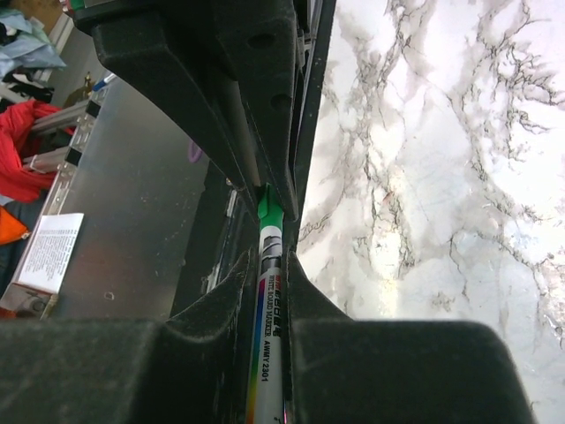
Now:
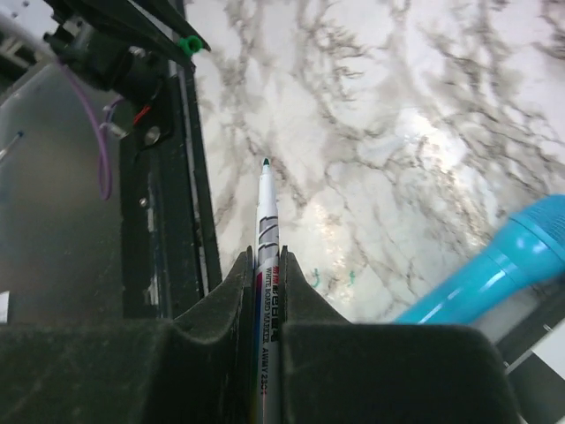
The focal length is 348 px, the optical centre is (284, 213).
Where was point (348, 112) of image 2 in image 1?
[508, 174]
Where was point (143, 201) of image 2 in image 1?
[229, 181]
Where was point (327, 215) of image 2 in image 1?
[435, 290]
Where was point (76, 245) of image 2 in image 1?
[153, 195]
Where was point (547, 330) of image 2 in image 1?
out of view
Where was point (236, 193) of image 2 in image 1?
[333, 214]
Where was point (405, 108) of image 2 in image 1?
out of view
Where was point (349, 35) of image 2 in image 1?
[544, 71]
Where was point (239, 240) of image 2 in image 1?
[320, 271]
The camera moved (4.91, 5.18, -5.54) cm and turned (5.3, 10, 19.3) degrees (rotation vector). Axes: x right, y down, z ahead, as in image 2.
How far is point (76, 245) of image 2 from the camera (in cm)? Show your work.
Match in image 1: (153, 195)
Lens distortion: small
With the camera's turn undone = (153, 195) rotated by (-5.3, -10, -19.3) degrees = (85, 286)
Parallax in y = 286 − 245 = 41 px
Pixels from centre = 286 − 213 = 73 px
Depth = (focal length × move down − pixels from centre × move ahead) ÷ parallax = (348 × 5.18 − 73 × (-5.54)) ÷ 41 = (1802.64 − (-404.42)) ÷ 41 = 2207.06 ÷ 41 = 53.8 cm
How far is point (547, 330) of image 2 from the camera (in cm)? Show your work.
Match in image 1: out of view, so can't triangulate
Depth by eye ≈ 22.5 cm
